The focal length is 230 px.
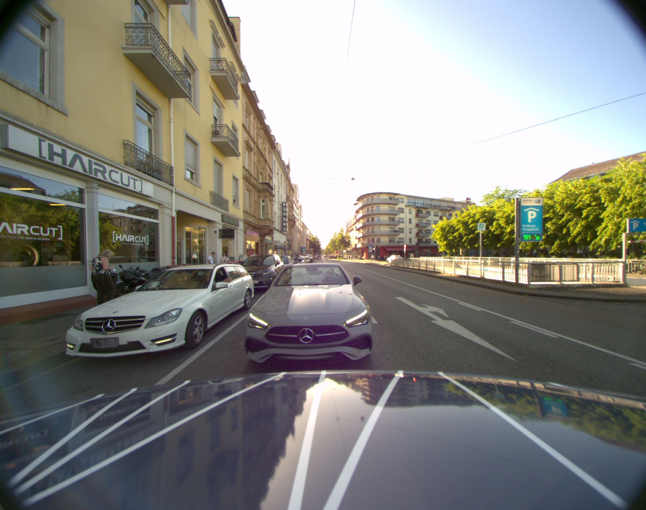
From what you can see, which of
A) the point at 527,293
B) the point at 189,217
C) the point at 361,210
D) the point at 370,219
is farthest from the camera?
the point at 361,210

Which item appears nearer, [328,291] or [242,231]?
[328,291]

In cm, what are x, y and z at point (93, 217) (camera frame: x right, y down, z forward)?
(-676, -119, 665)

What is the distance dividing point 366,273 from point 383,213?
4567 cm

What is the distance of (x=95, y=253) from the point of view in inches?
263

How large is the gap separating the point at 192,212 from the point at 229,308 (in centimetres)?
848

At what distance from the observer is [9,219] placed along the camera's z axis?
28.3 feet

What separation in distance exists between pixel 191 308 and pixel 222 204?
12.5m

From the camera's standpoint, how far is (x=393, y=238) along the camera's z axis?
6262cm

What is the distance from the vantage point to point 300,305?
3.44m

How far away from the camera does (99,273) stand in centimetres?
599

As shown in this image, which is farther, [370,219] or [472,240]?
[370,219]

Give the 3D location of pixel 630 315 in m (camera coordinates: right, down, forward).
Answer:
(8.44, 1.59, 6.25)

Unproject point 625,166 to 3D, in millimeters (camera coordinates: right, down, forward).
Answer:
(20335, -6150, 15317)

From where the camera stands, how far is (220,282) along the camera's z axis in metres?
5.65

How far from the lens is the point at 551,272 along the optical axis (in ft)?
31.4

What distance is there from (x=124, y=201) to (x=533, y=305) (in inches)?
569

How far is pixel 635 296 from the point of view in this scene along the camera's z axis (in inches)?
310

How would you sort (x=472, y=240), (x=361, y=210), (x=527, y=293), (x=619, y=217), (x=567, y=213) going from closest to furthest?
(x=527, y=293) < (x=619, y=217) < (x=567, y=213) < (x=472, y=240) < (x=361, y=210)

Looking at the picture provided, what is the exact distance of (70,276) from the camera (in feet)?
20.4

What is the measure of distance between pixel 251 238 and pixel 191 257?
789 cm

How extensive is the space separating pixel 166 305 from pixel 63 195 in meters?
7.40

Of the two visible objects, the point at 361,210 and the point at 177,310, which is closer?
the point at 177,310
